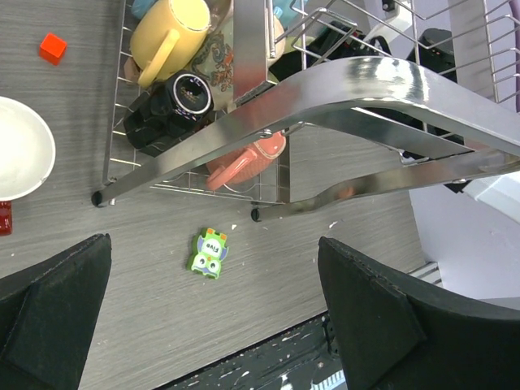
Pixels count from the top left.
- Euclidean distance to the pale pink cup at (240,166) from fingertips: 30 centimetres
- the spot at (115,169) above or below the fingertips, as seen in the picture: above
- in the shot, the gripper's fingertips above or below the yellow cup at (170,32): below
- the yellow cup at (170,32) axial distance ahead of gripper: 33 centimetres
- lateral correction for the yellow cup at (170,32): left by 5 centimetres
